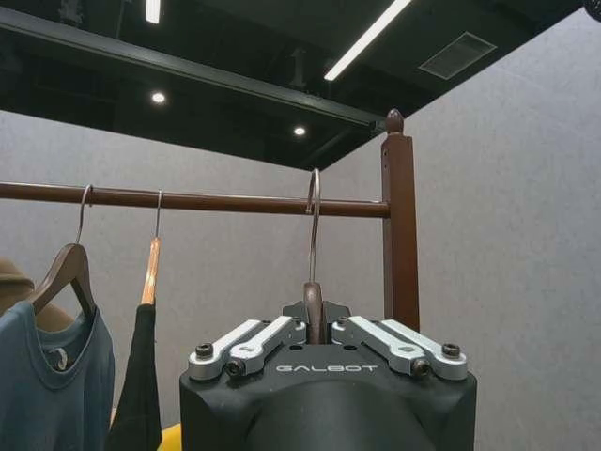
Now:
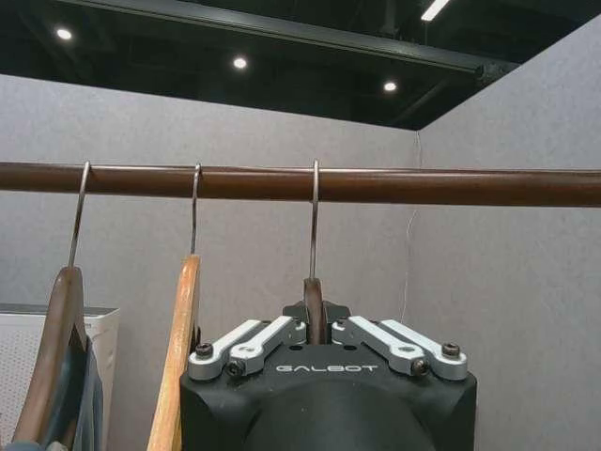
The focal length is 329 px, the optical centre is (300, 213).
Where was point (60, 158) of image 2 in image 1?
out of view
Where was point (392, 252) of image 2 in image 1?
[285, 266]
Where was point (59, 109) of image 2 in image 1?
out of view
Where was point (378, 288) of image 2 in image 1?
[274, 296]
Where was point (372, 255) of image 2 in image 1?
[269, 268]
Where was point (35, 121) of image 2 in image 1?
out of view
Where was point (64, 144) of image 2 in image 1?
out of view
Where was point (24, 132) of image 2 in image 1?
out of view
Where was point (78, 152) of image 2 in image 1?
out of view
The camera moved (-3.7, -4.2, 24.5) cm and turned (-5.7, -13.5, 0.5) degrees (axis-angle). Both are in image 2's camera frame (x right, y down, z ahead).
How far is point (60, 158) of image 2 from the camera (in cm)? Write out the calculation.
In image 1: out of view, so can't triangulate
Estimated depth ≈ 148.7 cm
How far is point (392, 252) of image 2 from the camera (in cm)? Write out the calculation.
In image 1: (285, 266)
Lens distortion: small
Corrected for the turn = (285, 266) rotated by (5.7, 13.5, -0.5) degrees = (363, 233)
Parallax in x = 363 − 392 = -29 px
Pixels from centre = 363 − 300 = 63 px
Depth = (focal length × move right − pixels from centre × move ahead) / parallax = (329 × (-3.7) − 63 × 24.5) / (-29) = (-1217.3 − 1543.5) / (-29) = -2760.8 / (-29) = 95.2 cm
